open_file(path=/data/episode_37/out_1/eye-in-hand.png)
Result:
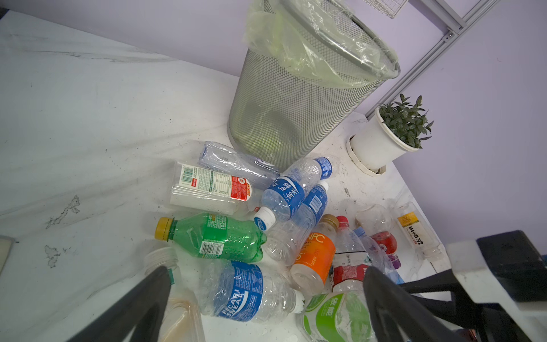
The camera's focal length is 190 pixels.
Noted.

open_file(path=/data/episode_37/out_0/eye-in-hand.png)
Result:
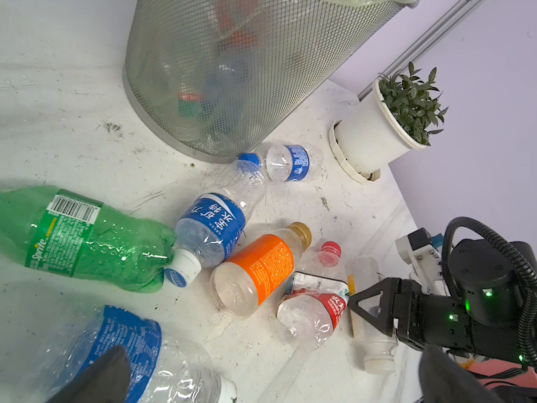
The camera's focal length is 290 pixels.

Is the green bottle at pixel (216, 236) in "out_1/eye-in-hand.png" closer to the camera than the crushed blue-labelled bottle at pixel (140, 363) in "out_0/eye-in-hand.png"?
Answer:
nope
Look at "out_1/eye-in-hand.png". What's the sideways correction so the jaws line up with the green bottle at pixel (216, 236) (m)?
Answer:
0.072 left
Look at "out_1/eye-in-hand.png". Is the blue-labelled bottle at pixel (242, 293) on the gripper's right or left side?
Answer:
left
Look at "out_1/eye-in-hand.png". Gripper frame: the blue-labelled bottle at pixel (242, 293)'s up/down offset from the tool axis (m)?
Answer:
0.159 down
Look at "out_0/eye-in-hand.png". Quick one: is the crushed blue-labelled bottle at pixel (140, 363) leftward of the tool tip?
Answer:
yep
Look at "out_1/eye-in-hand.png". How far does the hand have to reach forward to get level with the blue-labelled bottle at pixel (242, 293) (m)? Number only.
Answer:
0.093
